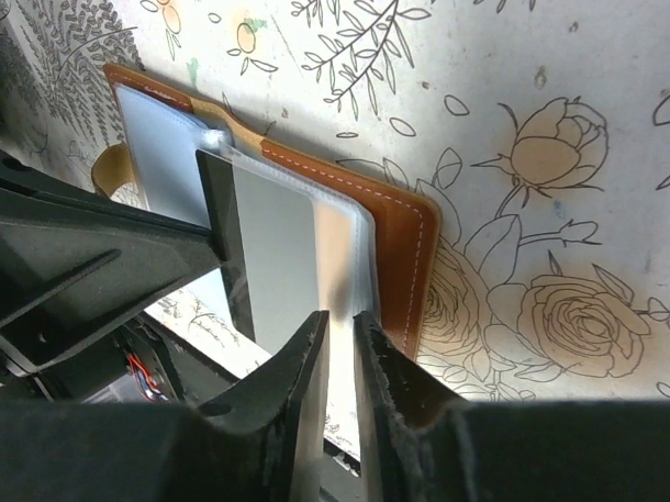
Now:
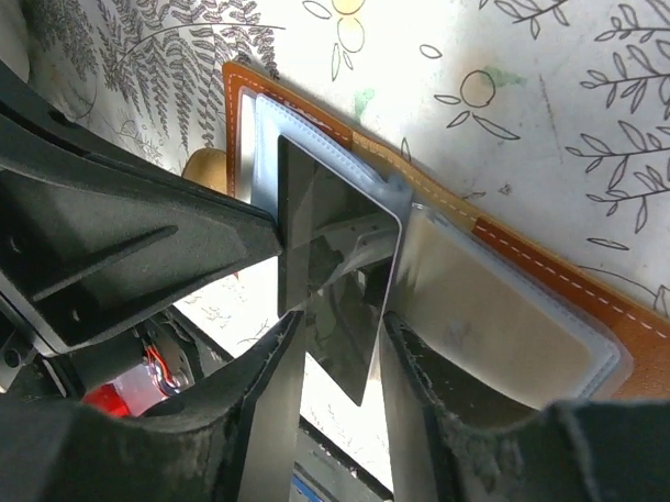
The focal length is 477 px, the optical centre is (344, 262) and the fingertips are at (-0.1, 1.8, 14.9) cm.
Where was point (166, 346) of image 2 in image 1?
[142, 350]
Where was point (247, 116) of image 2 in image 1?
[127, 108]
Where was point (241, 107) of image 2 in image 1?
[120, 101]
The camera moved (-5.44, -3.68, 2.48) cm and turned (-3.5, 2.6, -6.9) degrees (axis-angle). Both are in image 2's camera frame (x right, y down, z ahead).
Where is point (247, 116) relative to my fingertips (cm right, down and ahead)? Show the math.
Match in image 1: (127, 108)
Lens distortion: small
Corrected for the turn = (127, 108) rotated by (3.5, -2.6, 6.9) degrees = (118, 44)
Parallax in x = 118 − 247 = -129 px
Pixels from centre = 118 − 344 = -226 px
Depth = (focal length × move right − pixels from centre × move ahead) ÷ parallax = (477 × (-5.44) − (-226) × 2.48) ÷ (-129) = (-2594.88 − (-560.48)) ÷ (-129) = -2034.4 ÷ (-129) = 15.8 cm
Right of the camera = (x − centre x) × depth ÷ focal length = (247 − 344) × 15.8 ÷ 477 = -3.2 cm
Down from the camera = (y − centre y) × depth ÷ focal length = (116 − 262) × 15.8 ÷ 477 = -4.8 cm
Offset = (right, down, depth) − fingertips = (-3.2, -4.8, 15.8) − (-0.1, 1.8, 14.9) = (-3.1, -6.6, 0.9) cm
Between the fingers? no
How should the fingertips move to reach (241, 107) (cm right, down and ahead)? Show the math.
Match in image 1: (120, 101)
Lens distortion: small
Corrected for the turn = (120, 101) rotated by (3.5, -2.6, 6.9) degrees = (111, 35)
Parallax in x = 111 − 241 = -130 px
Pixels from centre = 111 − 344 = -233 px
Depth = (focal length × move right − pixels from centre × move ahead) ÷ parallax = (477 × (-5.44) − (-233) × 2.48) ÷ (-130) = (-2594.88 − (-577.84)) ÷ (-130) = -2017.04 ÷ (-130) = 15.5 cm
Right of the camera = (x − centre x) × depth ÷ focal length = (241 − 344) × 15.5 ÷ 477 = -3.3 cm
Down from the camera = (y − centre y) × depth ÷ focal length = (107 − 262) × 15.5 ÷ 477 = -5.0 cm
Offset = (right, down, depth) − fingertips = (-3.3, -5.0, 15.5) − (-0.1, 1.8, 14.9) = (-3.2, -6.8, 0.6) cm
Between the fingers? no
